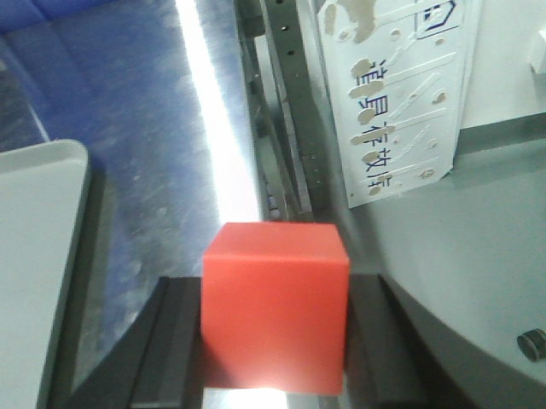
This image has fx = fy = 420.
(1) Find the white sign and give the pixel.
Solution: (396, 94)
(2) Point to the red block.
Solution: (275, 306)
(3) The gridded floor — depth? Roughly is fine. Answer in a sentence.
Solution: I don't see any gridded floor in this image.
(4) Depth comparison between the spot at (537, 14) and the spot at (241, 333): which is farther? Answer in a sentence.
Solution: It's the spot at (537, 14).
